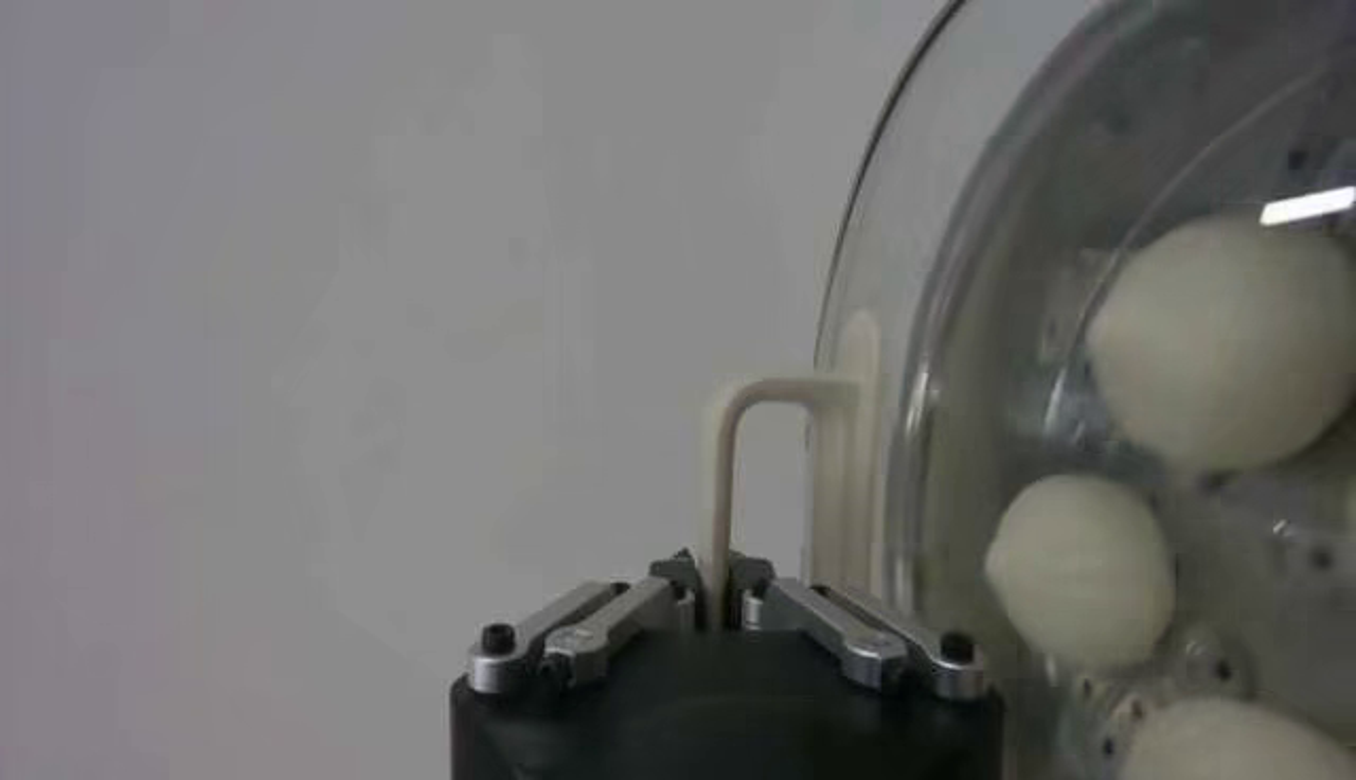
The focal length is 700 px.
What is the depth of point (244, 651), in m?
0.502
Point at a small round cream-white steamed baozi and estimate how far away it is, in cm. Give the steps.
Location: (1227, 342)
Opposite edges: (1220, 217), (1220, 471)
Apparent size = 471 − 217 = 254 px
Real size ≈ 7.8 cm
Distance from the camera = focal length × real size ÷ apparent size = 700 × 7.8 ÷ 254 = 21.5 cm
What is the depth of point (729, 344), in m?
0.505
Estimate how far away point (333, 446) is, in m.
0.498
